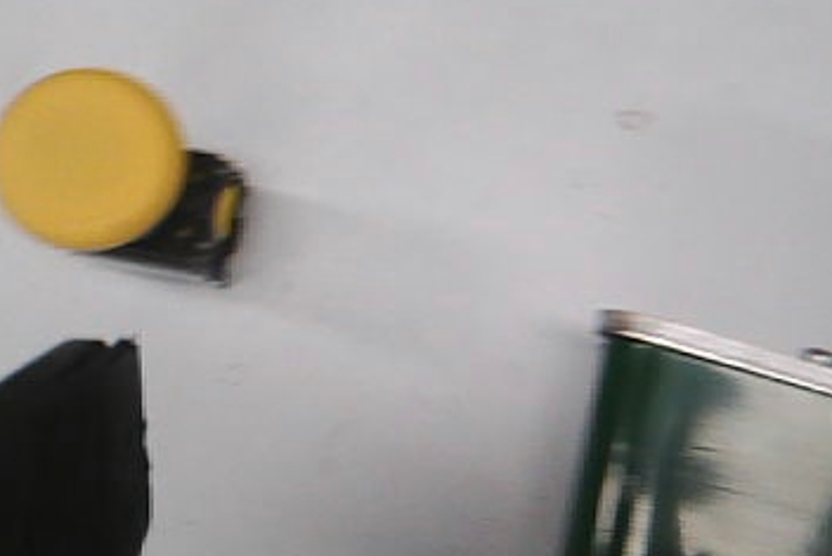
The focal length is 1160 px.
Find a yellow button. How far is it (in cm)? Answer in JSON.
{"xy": [86, 150], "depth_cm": 23.2}
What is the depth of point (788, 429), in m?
0.230
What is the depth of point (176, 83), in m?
0.314
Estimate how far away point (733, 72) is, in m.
0.323
